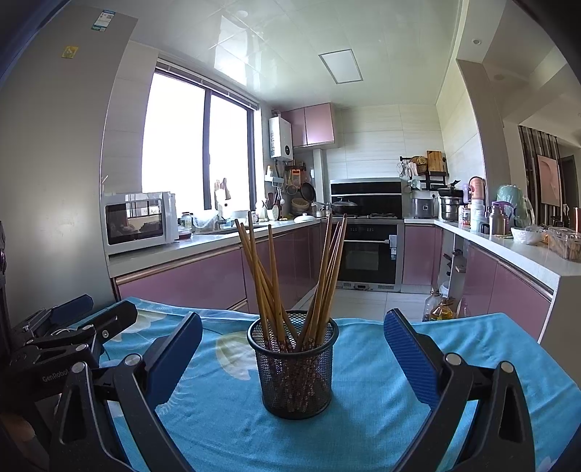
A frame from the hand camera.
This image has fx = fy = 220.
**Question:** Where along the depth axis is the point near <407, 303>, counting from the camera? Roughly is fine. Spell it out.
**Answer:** one hundred ninety centimetres

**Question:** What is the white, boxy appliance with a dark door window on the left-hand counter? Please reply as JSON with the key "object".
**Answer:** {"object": "microwave"}

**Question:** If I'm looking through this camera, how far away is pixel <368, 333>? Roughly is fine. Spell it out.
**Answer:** thirty-three centimetres

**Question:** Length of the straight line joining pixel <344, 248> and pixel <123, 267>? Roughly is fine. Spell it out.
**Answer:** two hundred thirteen centimetres

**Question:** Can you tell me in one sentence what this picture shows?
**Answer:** A robot gripper reaches over a blue-covered table holding a black mesh cup of thin wooden sticks, with a kitchen with purple cabinets behind it.

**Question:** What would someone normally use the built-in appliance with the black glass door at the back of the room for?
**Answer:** It is normally used for baking or roasting food.

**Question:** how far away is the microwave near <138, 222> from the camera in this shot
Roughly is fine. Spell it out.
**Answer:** eighty-two centimetres

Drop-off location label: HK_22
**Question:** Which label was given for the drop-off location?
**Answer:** The label is HK_22.

